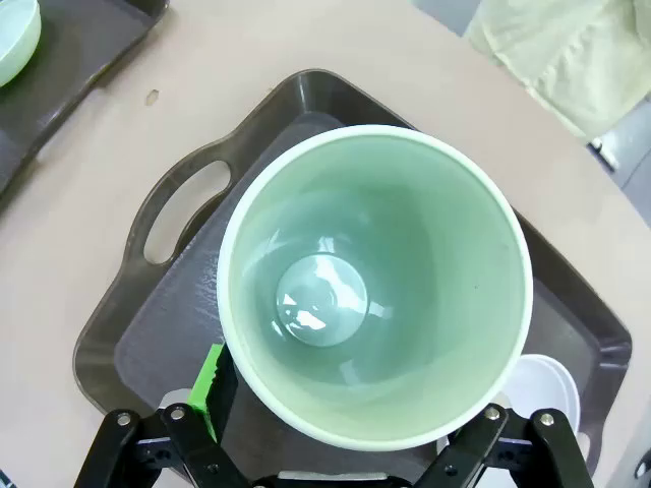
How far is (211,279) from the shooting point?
241mm

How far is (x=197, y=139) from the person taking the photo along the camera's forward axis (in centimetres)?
25.9

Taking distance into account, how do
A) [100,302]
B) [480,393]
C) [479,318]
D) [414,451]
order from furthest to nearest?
[414,451] → [100,302] → [479,318] → [480,393]

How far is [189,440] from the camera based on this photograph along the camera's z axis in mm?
82

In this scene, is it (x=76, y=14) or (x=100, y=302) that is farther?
(x=76, y=14)

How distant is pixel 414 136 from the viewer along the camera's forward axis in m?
0.100

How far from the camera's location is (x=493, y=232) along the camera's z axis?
4.21 inches

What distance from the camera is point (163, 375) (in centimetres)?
22.7

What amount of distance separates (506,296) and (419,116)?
0.222 metres

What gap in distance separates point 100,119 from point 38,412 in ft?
0.804

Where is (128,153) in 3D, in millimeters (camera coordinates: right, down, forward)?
(-153, -77, 251)

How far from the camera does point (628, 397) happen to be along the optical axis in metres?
0.276

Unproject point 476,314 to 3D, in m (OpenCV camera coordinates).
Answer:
(0.051, 0.021, 0.118)

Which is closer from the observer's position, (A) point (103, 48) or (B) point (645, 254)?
(A) point (103, 48)

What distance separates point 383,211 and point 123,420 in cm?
11.9

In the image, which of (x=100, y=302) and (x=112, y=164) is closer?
(x=100, y=302)

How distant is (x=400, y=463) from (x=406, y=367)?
14.8 centimetres

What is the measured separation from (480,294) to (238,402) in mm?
181

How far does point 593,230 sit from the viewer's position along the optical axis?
295 millimetres

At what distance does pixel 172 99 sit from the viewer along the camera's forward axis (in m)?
0.262

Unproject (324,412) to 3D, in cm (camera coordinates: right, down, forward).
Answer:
(-0.1, 4.8, 10.4)

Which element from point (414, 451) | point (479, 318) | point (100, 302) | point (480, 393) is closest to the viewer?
point (480, 393)

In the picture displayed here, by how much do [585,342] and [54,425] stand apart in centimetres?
45.8
